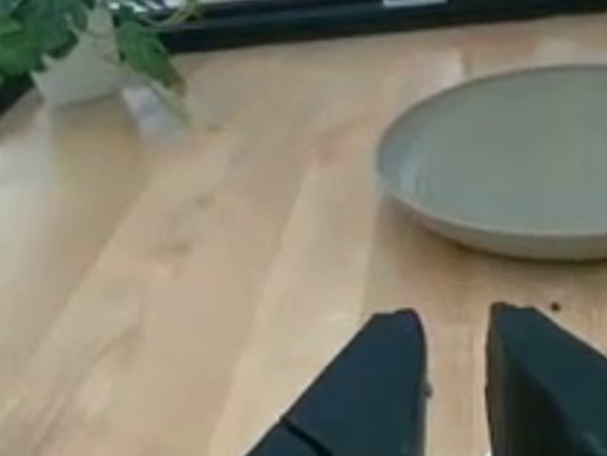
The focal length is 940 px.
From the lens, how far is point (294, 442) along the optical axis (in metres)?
0.073

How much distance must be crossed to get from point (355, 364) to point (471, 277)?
1.073 ft

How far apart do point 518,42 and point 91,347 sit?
1.308 feet

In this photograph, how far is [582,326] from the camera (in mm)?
366

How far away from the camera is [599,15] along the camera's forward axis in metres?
0.691

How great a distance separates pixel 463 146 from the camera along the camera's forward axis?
19.61 inches

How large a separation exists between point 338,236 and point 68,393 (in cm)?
14.8

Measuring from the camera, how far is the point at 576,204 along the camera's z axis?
1.442ft

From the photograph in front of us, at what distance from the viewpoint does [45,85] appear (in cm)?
66.8

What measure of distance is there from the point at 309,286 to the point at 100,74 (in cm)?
30.2

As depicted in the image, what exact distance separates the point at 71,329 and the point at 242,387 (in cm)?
9.9

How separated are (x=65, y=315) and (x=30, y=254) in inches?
2.82

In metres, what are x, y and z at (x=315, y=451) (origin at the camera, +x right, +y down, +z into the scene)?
(0.001, 0.017, 0.071)

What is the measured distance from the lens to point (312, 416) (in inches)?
3.05

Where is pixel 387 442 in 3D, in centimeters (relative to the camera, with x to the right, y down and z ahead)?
(0.7, 1.6, 7.2)

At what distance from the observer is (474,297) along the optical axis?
396 mm

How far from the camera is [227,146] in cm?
57.8

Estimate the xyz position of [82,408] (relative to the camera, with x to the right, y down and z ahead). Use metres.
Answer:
(-0.085, 0.069, 0.375)
